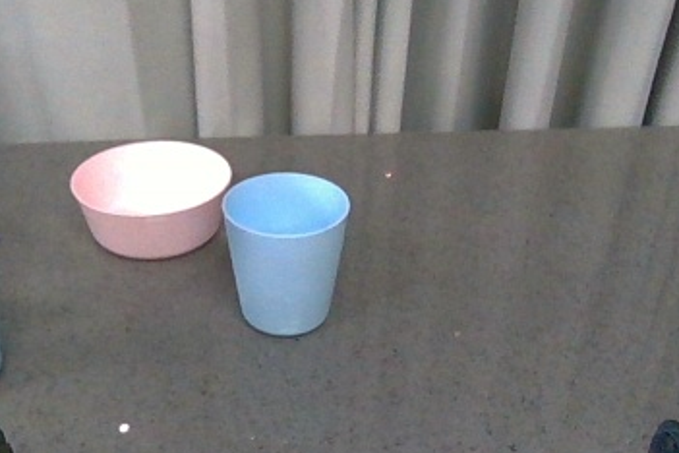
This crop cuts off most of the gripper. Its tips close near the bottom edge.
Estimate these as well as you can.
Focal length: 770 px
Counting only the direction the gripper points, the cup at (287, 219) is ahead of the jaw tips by 37.8 centimeters.
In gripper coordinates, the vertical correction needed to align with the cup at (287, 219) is 15.3 centimeters down.
